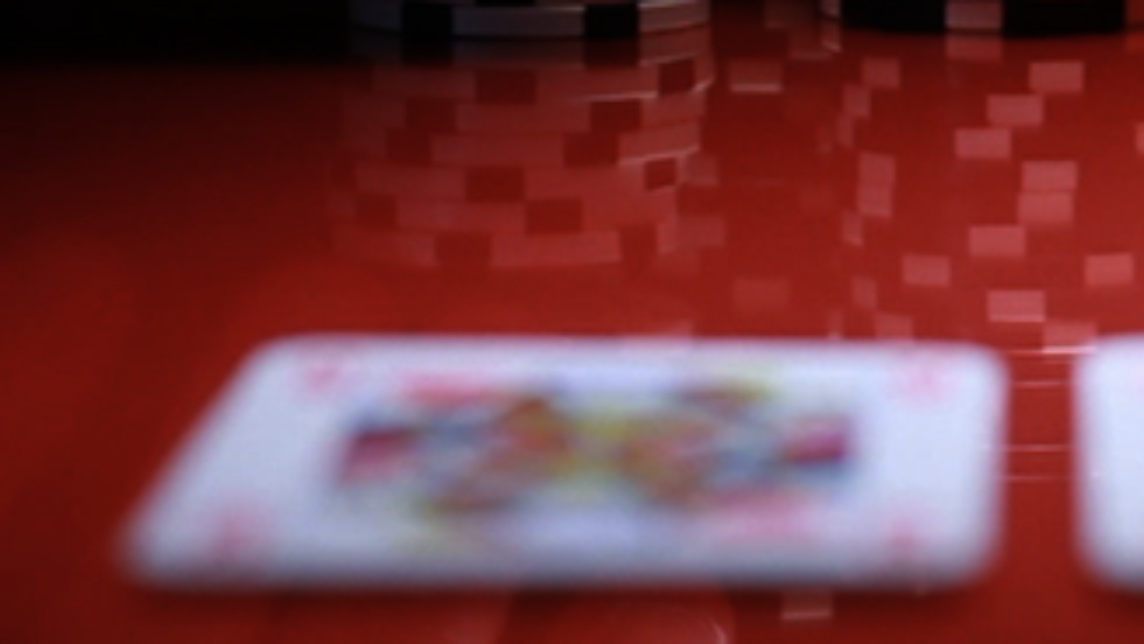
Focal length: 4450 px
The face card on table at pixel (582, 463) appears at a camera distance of 41.2 centimeters.
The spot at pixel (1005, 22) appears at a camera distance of 60.8 centimeters.
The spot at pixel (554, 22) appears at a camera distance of 60.0 centimeters.
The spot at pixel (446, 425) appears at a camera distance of 41.9 centimeters.
